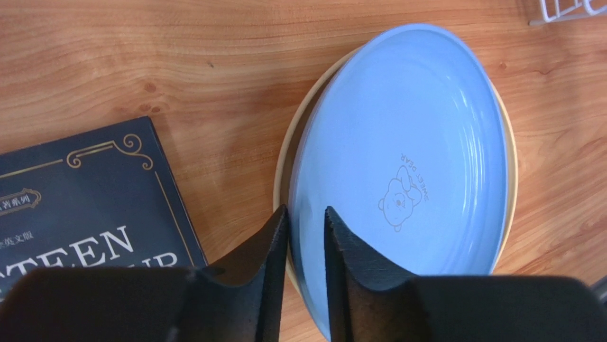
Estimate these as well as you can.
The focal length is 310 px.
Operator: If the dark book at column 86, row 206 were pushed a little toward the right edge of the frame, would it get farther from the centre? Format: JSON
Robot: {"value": "no"}
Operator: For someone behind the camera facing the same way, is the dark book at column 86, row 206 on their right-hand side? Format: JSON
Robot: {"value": "no"}
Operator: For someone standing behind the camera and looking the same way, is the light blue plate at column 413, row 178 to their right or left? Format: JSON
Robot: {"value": "right"}
